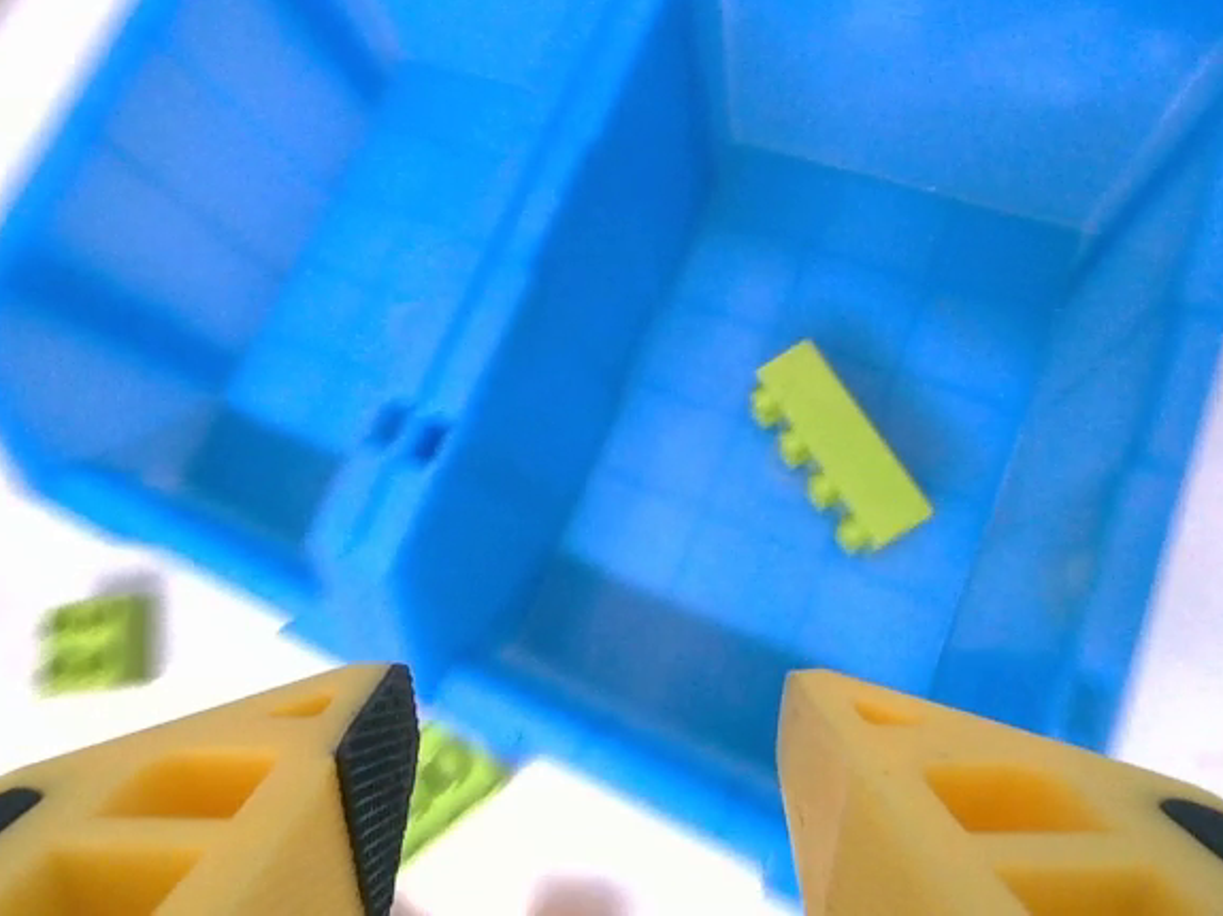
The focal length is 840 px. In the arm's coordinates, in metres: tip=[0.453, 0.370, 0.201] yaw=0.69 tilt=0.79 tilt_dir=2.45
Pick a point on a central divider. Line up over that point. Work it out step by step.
Central divider: at (567, 301)
Going straight down, the gripper lands at: (701, 681)
Gap right in the image ≈ -0.026 m
Gap up in the image ≈ 0.097 m
Image right, in the arm's axes = (cos(yaw), sin(yaw)) = (cos(0.69), sin(0.69)) = (0.771, 0.637)
Image up, in the arm's axes = (-sin(yaw), cos(yaw)) = (-0.637, 0.771)
Move = gap right × image right + gap up × image up = -0.026 × (0.771, 0.637) + 0.097 × (-0.637, 0.771) = (-0.082, 0.058) m
New position = tip + move = (0.453, 0.370) + (-0.082, 0.058) = (0.371, 0.428) m
Length of the move = √((-0.082)² + 0.058²) = 0.100 m
Lined up to begin with (within 0.02 m)? 0.100 ≥ 0.02, so no
